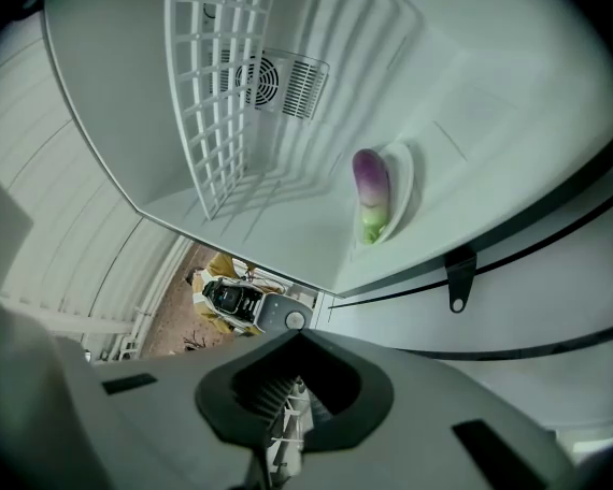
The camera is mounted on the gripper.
Depth reading at the point at x=402, y=161? Measure in centimetres. Just the number. Answer: 19.8
Tell me how far into the scene the point at x=281, y=213 sits, measured from the camera. Measure in centimetres. Just the number. Answer: 30.5
Can you estimate how far the point at x=254, y=158 is from the point at x=281, y=213? Measure in centimetres. Just the number. Answer: 14.7
So how far is the point at x=402, y=161 from the point at x=370, y=116? Measure in centimetres. Just the number. Answer: 9.0
the depth at the point at x=318, y=177? Measure in centimetres. Just the number. Answer: 33.6
What distance separates the point at x=318, y=177 from the point at x=352, y=306? Measure in centimetres. Just the number. Answer: 27.7
